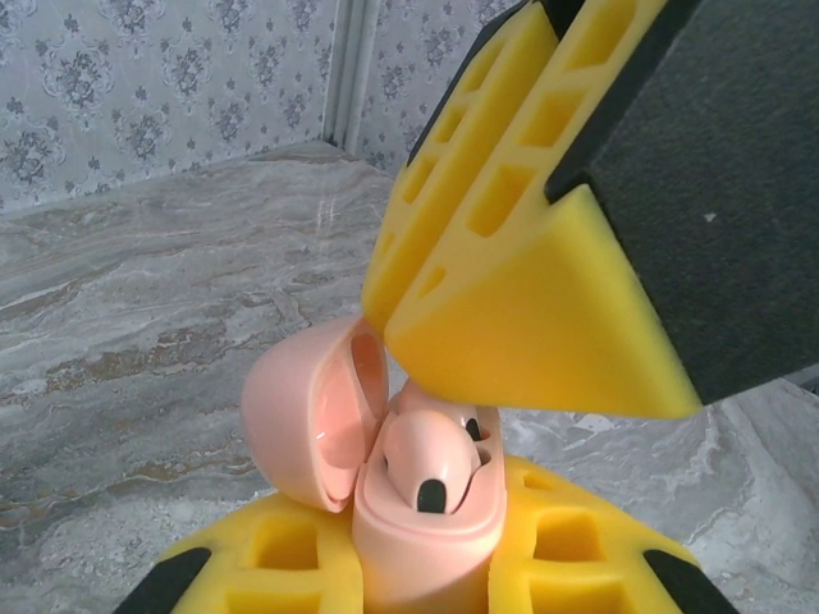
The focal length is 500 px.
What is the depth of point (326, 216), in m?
0.568
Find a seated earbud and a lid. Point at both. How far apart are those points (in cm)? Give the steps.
Seated earbud: at (430, 453), depth ≈ 6.3 cm
Lid: at (316, 390), depth ≈ 6.2 cm
Gap in the image plane ≈ 1.6 cm
Depth gap = 6.3 − 6.2 = 0.1 cm
Total distance = √(gap in the image plane² + depth gap²) = √(1.6² + 0.1²) = 1.6 cm
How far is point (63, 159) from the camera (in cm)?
48.4
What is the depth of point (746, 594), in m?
0.318
